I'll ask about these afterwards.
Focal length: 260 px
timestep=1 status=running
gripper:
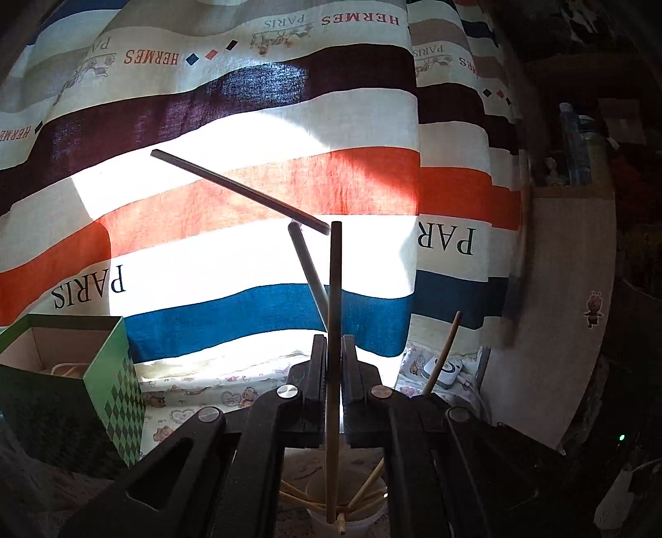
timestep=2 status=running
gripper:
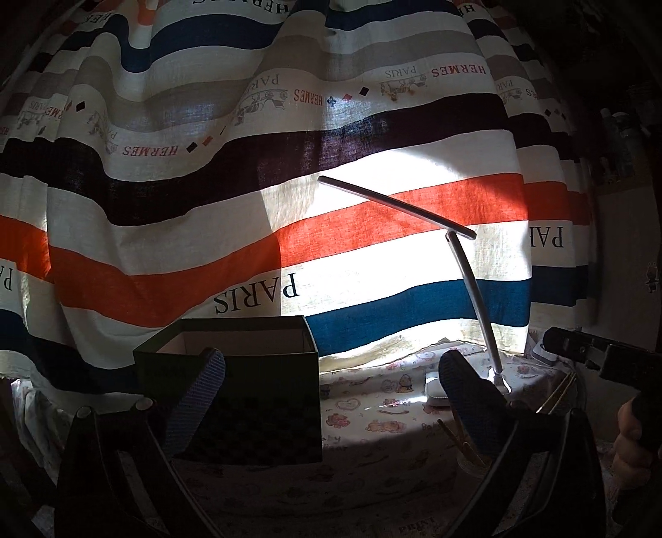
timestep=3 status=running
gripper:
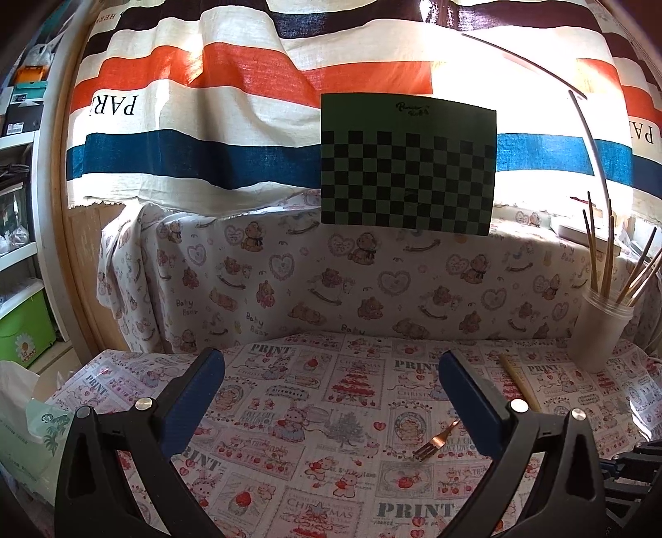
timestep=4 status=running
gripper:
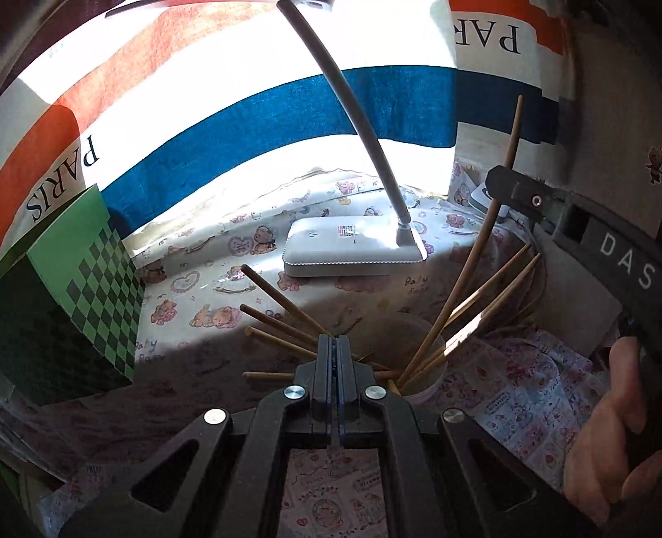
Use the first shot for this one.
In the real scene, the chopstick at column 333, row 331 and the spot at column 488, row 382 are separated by forty-two centimetres, point to point.
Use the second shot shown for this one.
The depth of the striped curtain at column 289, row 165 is twenty-nine centimetres.
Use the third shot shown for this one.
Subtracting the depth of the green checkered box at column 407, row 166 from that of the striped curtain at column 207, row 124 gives five centimetres.
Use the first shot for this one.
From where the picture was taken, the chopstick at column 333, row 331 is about ten centimetres away.
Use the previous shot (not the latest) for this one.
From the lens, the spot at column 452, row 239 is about twenty-five centimetres away.
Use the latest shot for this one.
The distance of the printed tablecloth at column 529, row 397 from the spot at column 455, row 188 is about thirty-two centimetres.
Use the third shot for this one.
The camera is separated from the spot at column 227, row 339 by thirty-six centimetres.
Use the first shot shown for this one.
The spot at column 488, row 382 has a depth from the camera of thirty-six centimetres.
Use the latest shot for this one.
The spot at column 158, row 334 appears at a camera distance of eighteen centimetres.
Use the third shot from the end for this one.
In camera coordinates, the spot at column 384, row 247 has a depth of thirty-five centimetres.
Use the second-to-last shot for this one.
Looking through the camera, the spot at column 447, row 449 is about fifteen centimetres away.
